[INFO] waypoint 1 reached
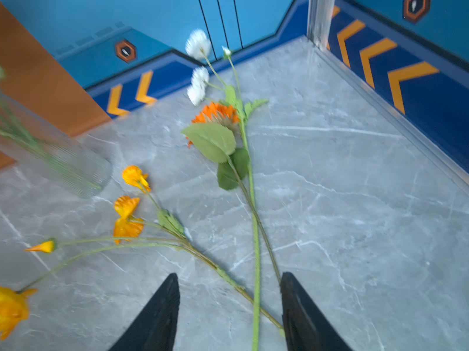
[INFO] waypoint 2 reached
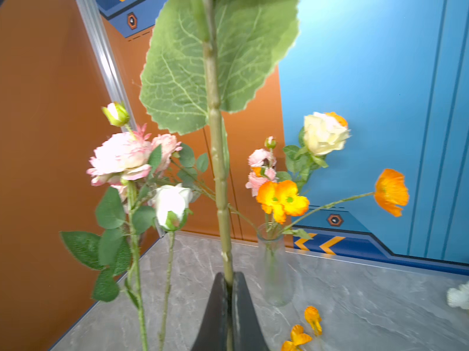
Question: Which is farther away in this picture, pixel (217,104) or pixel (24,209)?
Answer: Pixel (24,209).

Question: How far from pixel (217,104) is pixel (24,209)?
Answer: 745 mm.

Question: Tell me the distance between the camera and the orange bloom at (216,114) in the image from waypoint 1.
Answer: 336 mm.

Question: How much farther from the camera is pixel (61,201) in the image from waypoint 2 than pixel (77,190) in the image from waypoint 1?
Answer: 226 mm.

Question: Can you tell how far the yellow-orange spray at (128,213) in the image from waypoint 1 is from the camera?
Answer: 334 mm.

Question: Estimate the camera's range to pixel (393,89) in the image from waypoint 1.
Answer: 385 mm.

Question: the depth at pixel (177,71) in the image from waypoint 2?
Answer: 77 mm.

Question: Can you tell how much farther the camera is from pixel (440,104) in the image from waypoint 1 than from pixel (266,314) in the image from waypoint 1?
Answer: 77 mm.

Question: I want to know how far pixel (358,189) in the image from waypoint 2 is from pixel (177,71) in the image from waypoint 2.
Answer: 630 mm.

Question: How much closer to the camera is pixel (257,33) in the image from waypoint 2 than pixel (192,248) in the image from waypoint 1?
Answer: 231 mm.

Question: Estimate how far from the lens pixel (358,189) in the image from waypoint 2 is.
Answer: 576 mm.

